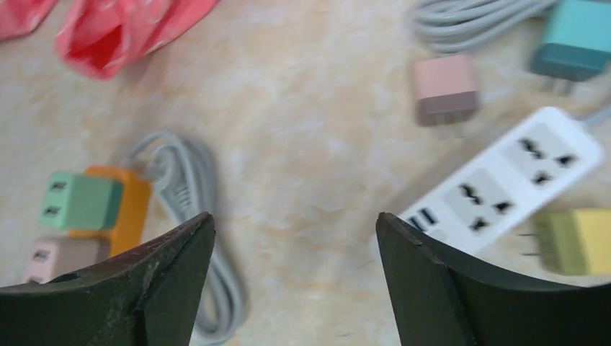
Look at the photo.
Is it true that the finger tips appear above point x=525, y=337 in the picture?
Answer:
yes
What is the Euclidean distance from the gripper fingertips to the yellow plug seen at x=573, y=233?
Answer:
7.0 in
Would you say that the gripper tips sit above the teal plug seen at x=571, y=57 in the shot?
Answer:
no
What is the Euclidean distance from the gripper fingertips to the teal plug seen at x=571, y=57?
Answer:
8.8 in
